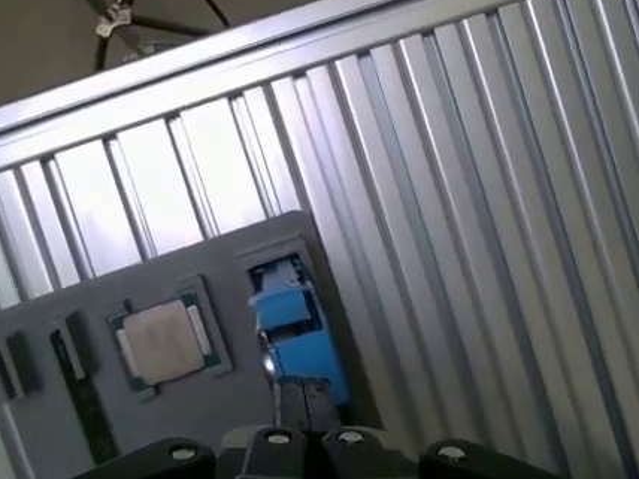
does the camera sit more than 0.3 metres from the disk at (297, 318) No
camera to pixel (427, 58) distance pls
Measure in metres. 0.354
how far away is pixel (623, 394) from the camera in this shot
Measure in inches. 15.0
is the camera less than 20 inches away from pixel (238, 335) Yes
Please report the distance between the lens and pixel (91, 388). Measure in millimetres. 334
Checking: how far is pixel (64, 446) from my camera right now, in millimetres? 341
